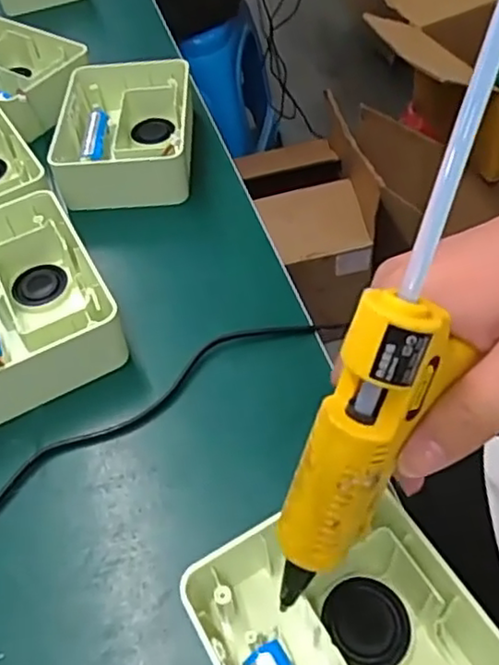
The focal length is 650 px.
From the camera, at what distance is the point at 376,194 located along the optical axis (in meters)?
1.10

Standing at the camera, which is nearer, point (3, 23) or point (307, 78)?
point (3, 23)

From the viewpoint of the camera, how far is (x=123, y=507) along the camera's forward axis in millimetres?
363

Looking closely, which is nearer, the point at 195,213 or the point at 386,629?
the point at 386,629

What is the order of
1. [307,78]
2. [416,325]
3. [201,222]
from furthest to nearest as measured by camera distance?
[307,78] → [201,222] → [416,325]

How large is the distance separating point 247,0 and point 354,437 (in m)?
1.26

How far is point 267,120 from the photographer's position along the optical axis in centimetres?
148.0

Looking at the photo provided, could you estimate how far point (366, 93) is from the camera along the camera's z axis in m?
1.85

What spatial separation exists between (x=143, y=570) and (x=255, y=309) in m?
0.18

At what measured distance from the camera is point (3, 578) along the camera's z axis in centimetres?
34.1

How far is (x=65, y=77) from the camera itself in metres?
0.55

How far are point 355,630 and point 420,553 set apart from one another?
0.163 ft

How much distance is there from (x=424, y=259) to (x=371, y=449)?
0.07m

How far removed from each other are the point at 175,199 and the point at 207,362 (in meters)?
0.16

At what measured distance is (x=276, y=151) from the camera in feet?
4.05

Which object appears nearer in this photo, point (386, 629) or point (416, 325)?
point (416, 325)

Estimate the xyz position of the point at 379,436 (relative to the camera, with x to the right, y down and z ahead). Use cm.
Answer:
(4.7, 3.7, 24.7)

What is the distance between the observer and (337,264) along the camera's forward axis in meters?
1.12

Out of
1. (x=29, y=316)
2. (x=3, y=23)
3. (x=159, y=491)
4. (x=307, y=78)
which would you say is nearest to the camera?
(x=159, y=491)

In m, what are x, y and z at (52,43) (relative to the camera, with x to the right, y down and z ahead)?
(-0.193, -0.282, 0.597)

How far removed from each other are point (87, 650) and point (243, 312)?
0.703 feet

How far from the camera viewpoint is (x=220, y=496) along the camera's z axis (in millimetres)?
363

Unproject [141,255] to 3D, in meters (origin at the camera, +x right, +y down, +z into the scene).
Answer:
(-0.082, -0.060, 0.482)
